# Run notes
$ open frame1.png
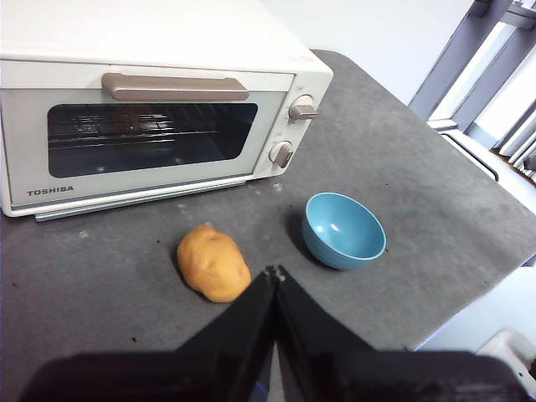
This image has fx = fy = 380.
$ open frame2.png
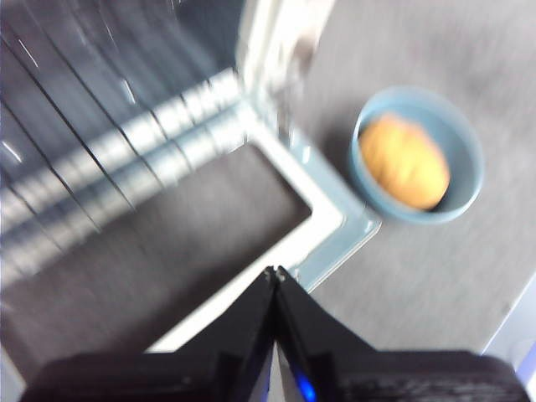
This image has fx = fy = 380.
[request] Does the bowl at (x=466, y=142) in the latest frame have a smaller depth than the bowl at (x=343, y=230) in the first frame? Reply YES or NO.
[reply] YES
